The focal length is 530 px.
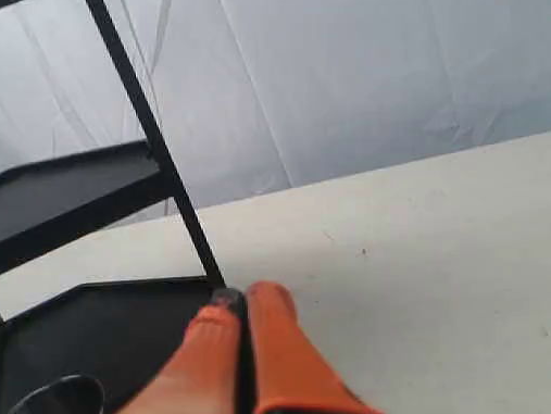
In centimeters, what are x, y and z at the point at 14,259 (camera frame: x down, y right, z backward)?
(3.6, -17.8, -36.2)

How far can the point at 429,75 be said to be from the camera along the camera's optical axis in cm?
68.2

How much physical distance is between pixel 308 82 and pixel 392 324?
385 millimetres

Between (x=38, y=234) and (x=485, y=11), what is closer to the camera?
(x=38, y=234)

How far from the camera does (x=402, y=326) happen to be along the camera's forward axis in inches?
17.03

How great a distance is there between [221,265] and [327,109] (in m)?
0.271

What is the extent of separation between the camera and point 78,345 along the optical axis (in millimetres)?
535

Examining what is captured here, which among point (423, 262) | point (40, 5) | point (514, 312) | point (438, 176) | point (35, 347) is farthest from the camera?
point (40, 5)

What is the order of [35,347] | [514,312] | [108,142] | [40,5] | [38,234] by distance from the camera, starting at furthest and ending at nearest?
1. [108,142]
2. [40,5]
3. [35,347]
4. [514,312]
5. [38,234]

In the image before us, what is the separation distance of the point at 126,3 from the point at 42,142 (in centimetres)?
28.6

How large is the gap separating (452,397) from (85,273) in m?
0.488

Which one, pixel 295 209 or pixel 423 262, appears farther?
pixel 295 209

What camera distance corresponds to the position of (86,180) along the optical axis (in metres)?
0.437

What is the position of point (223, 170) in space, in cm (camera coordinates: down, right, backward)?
(-5.7, -8.0, -81.3)

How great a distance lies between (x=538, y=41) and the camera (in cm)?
63.9

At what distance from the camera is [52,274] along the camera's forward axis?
2.355ft

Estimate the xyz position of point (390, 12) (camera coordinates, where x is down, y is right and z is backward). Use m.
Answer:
(-0.237, 0.140, -0.653)

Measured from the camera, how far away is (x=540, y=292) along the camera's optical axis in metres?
0.421

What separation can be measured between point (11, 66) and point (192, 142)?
0.981ft

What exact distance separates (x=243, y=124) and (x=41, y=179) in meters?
0.339

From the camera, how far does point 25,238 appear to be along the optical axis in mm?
359

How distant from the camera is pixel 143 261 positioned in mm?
668

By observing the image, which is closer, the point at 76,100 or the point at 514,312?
the point at 514,312
